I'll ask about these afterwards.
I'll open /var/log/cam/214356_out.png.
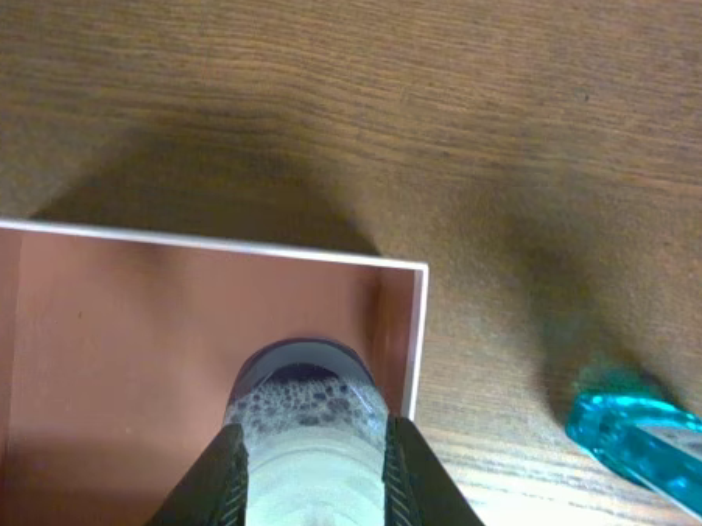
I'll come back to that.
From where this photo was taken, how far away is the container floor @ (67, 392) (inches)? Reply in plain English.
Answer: From the lens, the container floor @ (67, 392) is about 10.0 inches away.
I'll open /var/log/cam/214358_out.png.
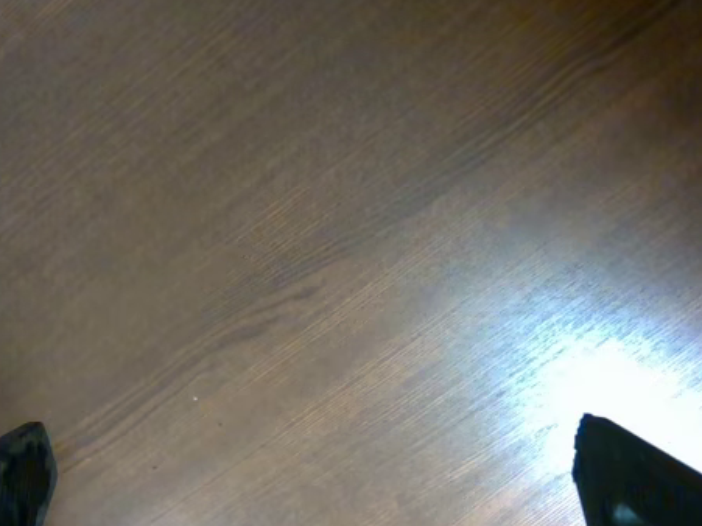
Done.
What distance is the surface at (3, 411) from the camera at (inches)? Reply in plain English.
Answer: The surface at (3, 411) has a depth from the camera of 14.3 inches.
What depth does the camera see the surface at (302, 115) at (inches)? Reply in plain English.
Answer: The distance from the camera to the surface at (302, 115) is 14.5 inches.
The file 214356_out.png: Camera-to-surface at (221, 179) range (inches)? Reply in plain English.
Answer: Along the camera's viewing axis, the surface at (221, 179) is 10.2 inches out.
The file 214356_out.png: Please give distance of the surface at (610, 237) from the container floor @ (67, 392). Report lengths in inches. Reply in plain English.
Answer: Straight-line distance, the surface at (610, 237) to the container floor @ (67, 392): 11.8 inches.
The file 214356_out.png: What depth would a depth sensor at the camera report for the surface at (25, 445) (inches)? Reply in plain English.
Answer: The scene depth at the surface at (25, 445) is 9.9 inches.
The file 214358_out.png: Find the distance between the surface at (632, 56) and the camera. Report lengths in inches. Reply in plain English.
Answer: Relative to the camera, the surface at (632, 56) sits at a depth of 15.4 inches.
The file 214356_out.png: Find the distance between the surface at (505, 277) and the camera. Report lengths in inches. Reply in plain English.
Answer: The distance from the camera to the surface at (505, 277) is 10.8 inches.
